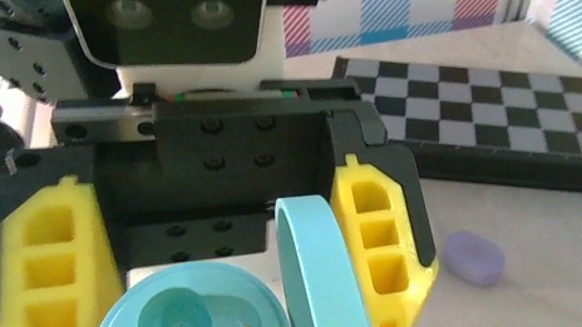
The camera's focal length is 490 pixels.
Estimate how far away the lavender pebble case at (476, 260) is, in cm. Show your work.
True size: about 5.9 cm
Edges: (444, 244), (502, 273)
Size in the image = sqrt((502 - 444)^2 + (273 - 244)^2) = 65 px
Distance from the camera = focal length * true size / size in the image = 490 * 5.9 / 65 = 44.5 cm
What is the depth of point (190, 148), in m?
0.151
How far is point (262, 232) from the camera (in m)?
0.184
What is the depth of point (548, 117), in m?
0.588
